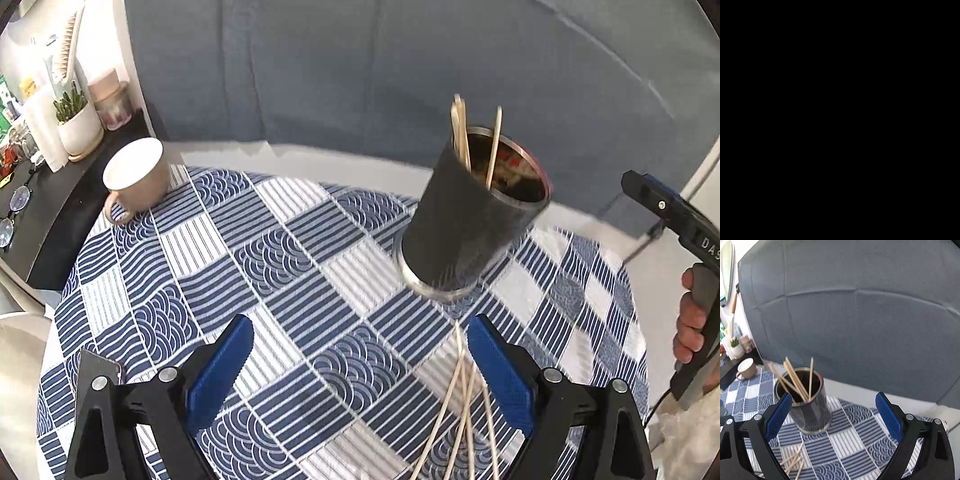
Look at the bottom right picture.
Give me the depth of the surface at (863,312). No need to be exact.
23 centimetres

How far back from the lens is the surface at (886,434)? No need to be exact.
25 centimetres

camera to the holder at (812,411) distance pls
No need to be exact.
20 centimetres

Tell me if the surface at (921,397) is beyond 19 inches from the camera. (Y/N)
N

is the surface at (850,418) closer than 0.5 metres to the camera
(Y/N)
Y

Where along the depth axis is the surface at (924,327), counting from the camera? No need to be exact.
19 centimetres

